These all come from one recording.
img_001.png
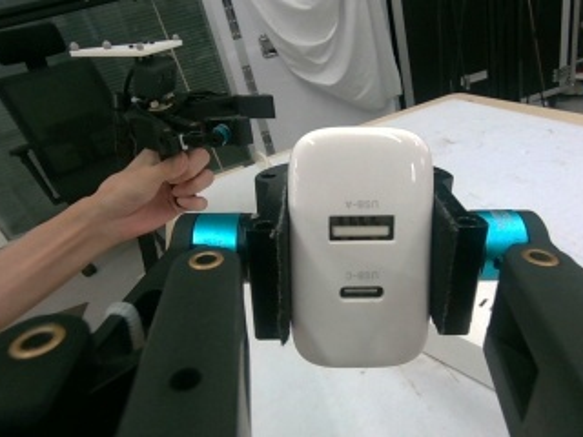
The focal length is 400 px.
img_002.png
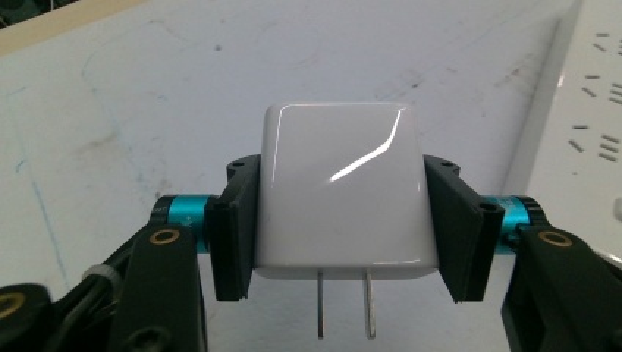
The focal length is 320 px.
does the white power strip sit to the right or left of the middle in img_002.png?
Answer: Right.
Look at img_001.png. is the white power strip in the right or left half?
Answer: Right.
